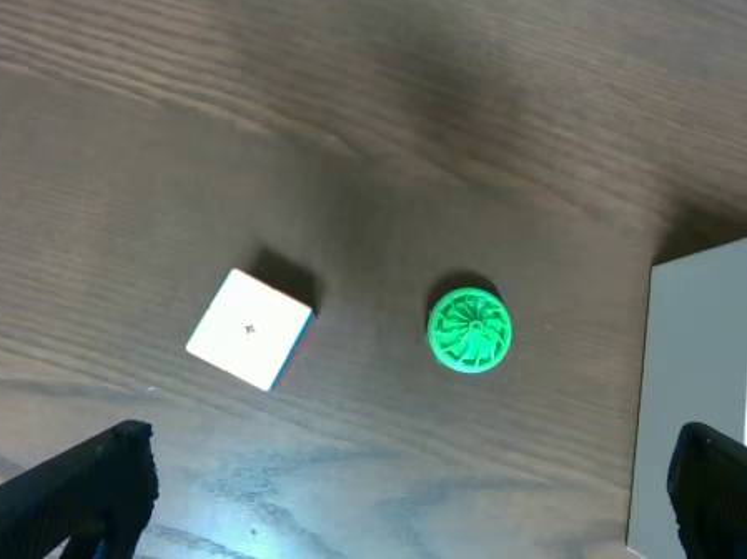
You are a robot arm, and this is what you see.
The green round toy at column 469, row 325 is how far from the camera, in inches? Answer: 13.0 inches
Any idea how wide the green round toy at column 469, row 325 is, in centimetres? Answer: 5.1 centimetres
